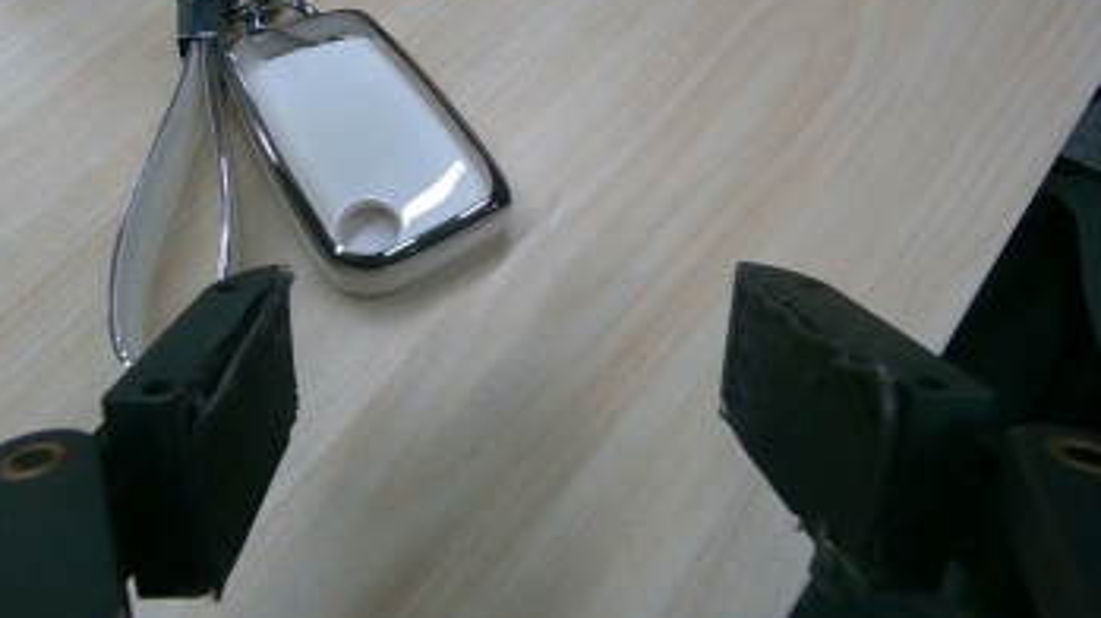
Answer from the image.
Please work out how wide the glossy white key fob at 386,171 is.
4.1 cm
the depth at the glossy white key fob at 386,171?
14.0 cm
